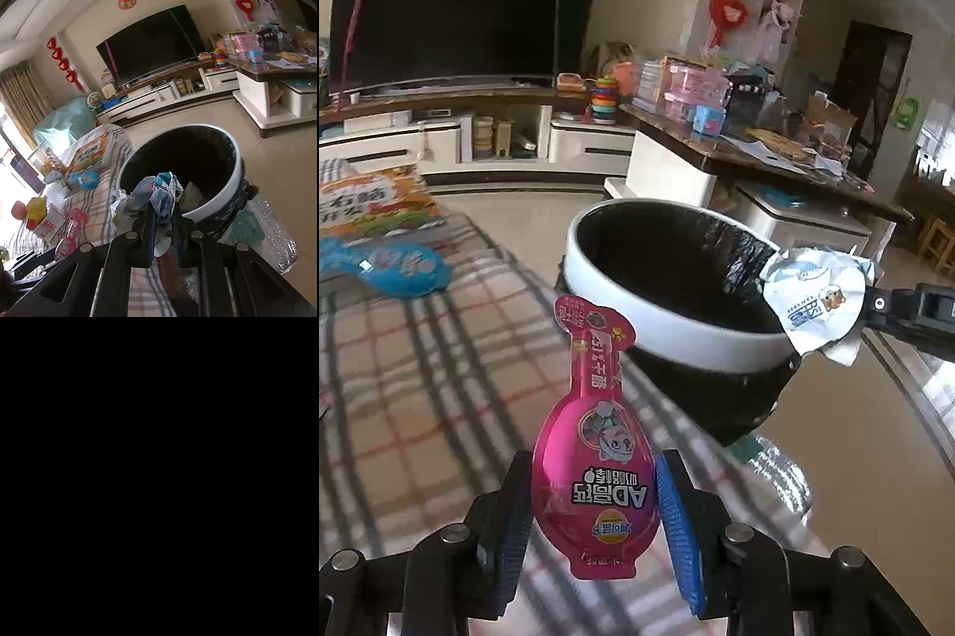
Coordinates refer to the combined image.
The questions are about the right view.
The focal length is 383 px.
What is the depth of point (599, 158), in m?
1.54
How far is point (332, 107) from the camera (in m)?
1.10
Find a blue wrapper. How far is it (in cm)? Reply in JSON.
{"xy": [388, 269], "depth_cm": 21.2}
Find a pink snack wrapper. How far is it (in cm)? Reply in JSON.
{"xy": [596, 467], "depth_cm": 10.2}
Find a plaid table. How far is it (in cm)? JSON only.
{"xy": [419, 411], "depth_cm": 16.4}
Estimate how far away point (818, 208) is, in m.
1.21
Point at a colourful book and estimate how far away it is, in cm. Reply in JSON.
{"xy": [356, 212], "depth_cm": 25.6}
